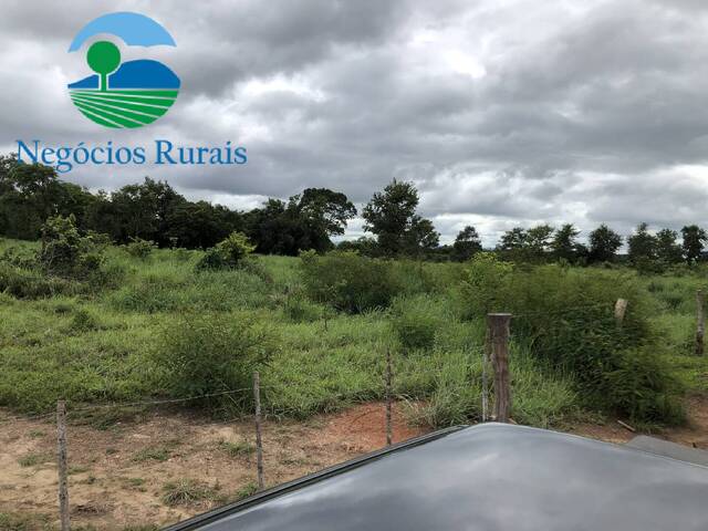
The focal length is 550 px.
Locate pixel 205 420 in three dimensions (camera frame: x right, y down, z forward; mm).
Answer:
(-1615, 1687, 5988)

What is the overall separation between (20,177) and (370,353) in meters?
31.0

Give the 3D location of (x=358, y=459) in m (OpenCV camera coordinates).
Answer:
(0.01, 0.50, 1.42)

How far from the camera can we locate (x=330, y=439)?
18.3 ft

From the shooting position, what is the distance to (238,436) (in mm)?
5547

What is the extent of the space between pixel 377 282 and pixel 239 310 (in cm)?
344

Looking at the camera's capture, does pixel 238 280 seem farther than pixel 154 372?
Yes

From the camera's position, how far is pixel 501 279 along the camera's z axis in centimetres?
944

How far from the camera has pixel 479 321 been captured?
9.10 m

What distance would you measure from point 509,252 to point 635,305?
950 centimetres

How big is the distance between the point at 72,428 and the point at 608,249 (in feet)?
122

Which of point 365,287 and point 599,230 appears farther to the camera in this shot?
point 599,230

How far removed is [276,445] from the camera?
5.35 m

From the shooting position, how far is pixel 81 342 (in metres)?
8.41

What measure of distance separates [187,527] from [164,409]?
5516mm

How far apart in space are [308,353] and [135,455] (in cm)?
343

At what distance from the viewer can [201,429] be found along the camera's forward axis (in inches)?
225

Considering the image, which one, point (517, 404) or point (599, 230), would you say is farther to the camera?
point (599, 230)

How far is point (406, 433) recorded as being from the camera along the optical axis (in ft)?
19.1

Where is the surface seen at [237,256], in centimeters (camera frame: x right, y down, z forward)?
(-350, -28, 1653)

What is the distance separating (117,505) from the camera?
13.7ft

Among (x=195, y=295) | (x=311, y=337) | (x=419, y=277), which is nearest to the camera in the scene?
(x=311, y=337)

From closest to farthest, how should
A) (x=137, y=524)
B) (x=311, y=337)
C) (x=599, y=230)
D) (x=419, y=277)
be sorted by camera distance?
(x=137, y=524) → (x=311, y=337) → (x=419, y=277) → (x=599, y=230)
